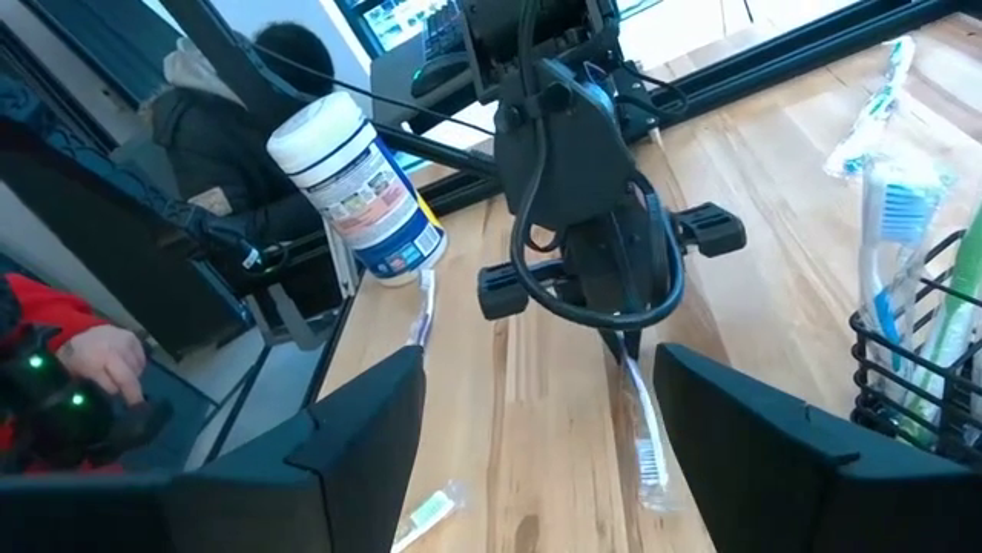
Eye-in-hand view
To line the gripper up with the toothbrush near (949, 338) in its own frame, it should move 18.6cm to the right and 4.6cm down.
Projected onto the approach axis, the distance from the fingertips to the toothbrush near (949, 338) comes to 9.7cm.
